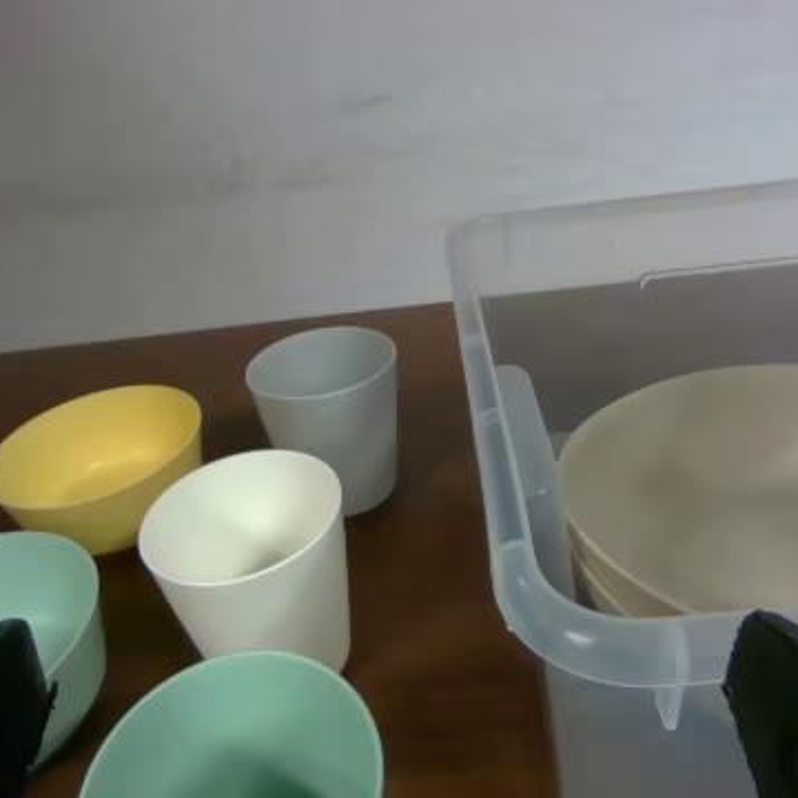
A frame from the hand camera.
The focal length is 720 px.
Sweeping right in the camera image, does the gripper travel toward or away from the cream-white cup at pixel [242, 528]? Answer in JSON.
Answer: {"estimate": "away from"}
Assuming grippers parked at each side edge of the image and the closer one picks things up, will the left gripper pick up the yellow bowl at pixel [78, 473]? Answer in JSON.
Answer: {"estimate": "yes"}
